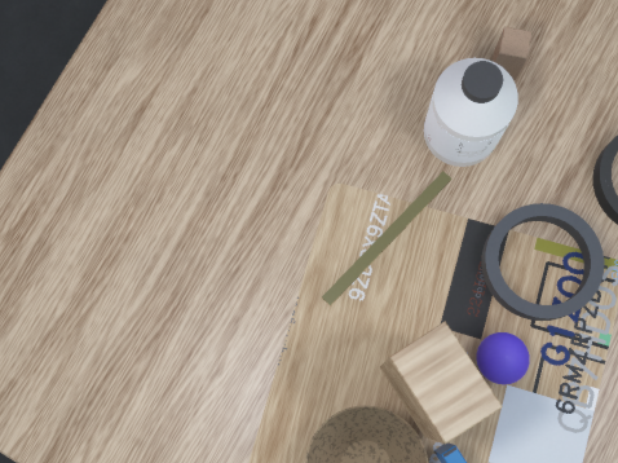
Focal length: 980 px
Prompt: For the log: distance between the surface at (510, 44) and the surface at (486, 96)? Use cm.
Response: 12cm.

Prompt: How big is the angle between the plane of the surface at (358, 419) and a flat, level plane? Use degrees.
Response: 54°.

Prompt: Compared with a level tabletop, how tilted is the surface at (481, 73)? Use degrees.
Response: 0°.

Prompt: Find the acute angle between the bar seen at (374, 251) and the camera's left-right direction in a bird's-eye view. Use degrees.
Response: 46°.

